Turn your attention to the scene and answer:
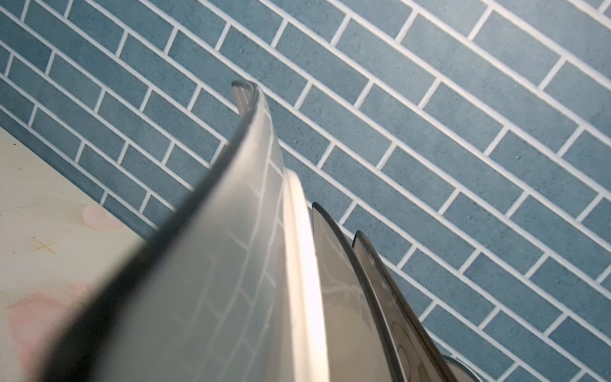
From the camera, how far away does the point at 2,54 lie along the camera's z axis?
0.52 meters

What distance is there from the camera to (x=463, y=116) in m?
0.40

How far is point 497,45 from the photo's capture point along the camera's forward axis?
389 mm

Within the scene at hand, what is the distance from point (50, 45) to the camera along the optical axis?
1.653ft

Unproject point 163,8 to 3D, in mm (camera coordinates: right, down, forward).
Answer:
(-188, -223, 463)

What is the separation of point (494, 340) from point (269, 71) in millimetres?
433

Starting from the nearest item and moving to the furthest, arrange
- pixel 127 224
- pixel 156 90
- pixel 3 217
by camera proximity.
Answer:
pixel 3 217
pixel 156 90
pixel 127 224

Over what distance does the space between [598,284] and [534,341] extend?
9.7cm

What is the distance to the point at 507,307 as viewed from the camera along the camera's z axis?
41.9cm

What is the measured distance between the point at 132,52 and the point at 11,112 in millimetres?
235

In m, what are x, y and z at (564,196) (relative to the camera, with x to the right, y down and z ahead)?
(0.297, 0.007, 0.393)

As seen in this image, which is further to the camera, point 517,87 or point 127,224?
point 127,224

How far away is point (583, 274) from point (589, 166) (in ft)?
0.39

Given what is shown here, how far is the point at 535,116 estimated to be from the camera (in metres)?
0.39

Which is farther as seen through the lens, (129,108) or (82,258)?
(129,108)

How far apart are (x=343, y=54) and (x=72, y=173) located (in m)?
0.44

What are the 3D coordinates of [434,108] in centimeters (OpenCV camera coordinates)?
(15.3, -8.9, 41.0)

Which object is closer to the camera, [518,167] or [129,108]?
[518,167]

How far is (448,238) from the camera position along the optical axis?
42.3 centimetres

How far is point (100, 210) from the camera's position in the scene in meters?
0.48

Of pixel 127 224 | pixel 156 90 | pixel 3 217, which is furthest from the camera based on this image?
pixel 127 224

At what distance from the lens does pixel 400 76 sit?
0.41 meters

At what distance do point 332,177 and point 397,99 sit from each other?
0.12 m
